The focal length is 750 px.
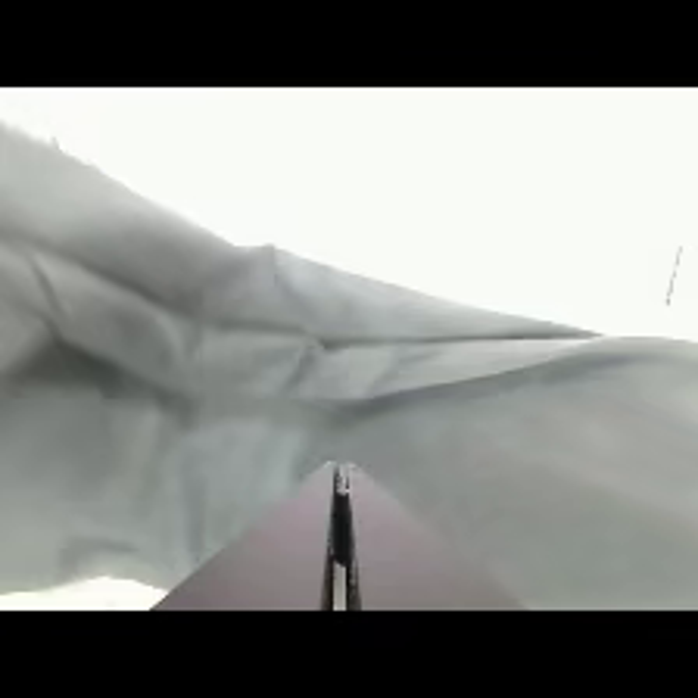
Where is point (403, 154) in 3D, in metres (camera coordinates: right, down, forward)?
(0.046, -0.127, 0.454)

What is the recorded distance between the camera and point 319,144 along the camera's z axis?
15.72 inches

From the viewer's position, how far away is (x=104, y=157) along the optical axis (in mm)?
306

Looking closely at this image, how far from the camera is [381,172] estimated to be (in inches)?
17.43

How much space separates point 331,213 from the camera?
0.416m

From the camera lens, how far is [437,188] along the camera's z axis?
484 millimetres

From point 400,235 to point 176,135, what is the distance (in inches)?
7.03

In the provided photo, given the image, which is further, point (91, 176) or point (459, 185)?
point (459, 185)

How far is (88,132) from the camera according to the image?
0.300 meters

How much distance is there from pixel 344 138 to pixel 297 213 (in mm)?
54

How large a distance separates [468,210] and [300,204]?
16.0 cm

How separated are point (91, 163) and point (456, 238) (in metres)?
0.276

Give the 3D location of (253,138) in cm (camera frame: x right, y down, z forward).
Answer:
(-3.6, -10.9, 36.3)

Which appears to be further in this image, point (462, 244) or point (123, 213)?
point (462, 244)

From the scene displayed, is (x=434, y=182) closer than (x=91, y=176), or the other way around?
(x=91, y=176)

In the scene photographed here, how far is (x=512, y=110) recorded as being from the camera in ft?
1.672

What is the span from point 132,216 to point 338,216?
0.137 meters

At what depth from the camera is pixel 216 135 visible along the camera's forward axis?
1.133ft

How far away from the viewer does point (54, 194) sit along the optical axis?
29.5 centimetres

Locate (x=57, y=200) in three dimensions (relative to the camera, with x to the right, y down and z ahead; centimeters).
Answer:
(-10.7, -6.4, 29.6)

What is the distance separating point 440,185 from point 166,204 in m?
0.215
